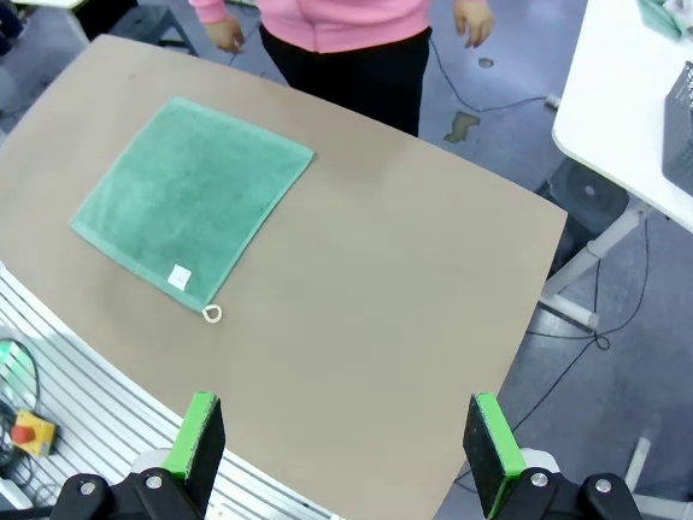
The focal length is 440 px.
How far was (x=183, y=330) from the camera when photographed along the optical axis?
63.4 cm

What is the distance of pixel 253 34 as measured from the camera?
6.973ft

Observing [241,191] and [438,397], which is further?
[241,191]

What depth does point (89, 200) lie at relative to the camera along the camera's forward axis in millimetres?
730

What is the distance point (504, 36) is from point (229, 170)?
2.017 meters

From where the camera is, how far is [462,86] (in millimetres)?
1928

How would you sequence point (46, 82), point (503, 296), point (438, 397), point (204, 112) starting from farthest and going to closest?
1. point (46, 82)
2. point (204, 112)
3. point (503, 296)
4. point (438, 397)

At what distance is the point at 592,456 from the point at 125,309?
1556mm

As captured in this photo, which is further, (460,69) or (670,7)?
(460,69)

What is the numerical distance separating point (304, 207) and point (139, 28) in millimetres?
1605

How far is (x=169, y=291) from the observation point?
65.7 centimetres

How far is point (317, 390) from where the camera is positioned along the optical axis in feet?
1.963

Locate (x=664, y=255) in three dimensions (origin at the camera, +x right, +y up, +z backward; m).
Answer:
(1.404, 0.032, -1.570)

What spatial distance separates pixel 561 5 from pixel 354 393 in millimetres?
2775

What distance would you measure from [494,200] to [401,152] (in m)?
0.180

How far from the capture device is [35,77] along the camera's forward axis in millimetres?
2171

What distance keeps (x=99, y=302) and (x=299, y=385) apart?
370 millimetres

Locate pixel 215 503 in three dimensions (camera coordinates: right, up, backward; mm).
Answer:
(-229, -422, -653)

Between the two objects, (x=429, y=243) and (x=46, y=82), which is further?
(x=46, y=82)

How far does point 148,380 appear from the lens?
605 millimetres

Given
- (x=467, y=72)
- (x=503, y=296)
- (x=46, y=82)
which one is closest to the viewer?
(x=503, y=296)

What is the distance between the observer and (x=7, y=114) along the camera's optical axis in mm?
2055

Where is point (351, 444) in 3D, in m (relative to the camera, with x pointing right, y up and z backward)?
(0.007, -0.256, -0.569)
